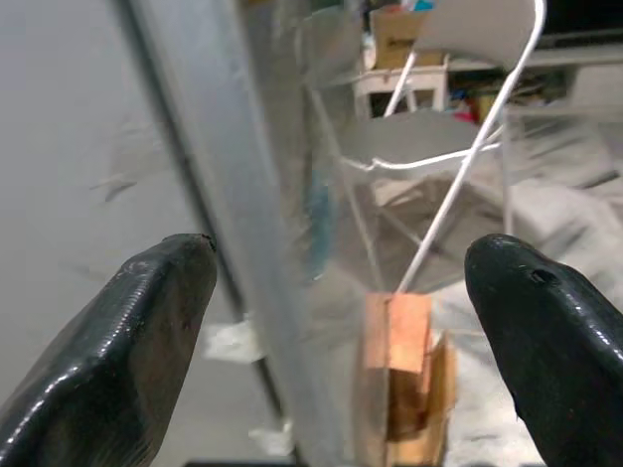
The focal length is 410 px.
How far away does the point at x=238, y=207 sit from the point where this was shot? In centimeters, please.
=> It's roughly 20.9cm from the lens.
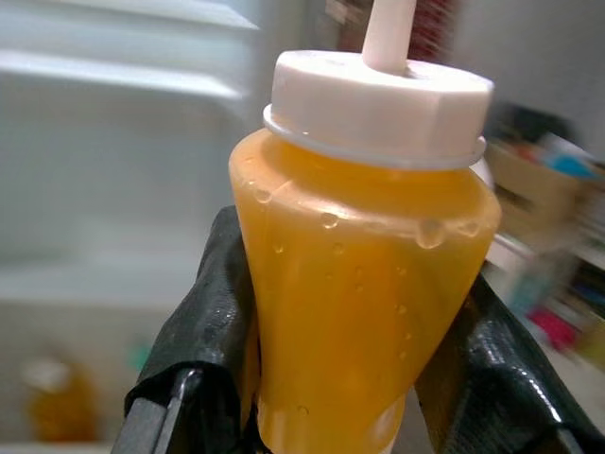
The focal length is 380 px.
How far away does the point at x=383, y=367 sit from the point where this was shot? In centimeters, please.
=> It's roughly 6.5cm from the lens.
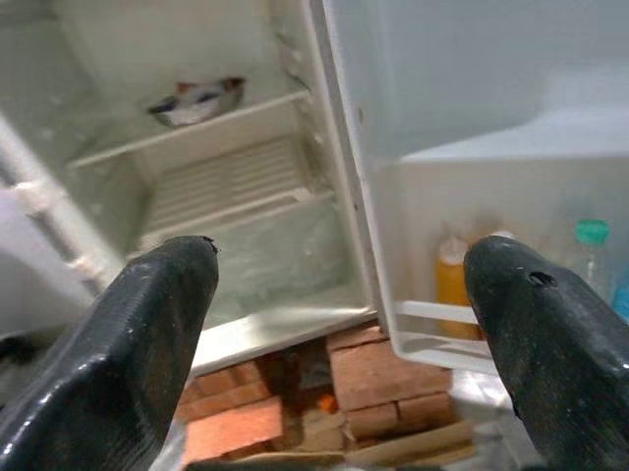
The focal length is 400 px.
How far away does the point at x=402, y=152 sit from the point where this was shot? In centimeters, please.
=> It's roughly 46.7cm from the lens.
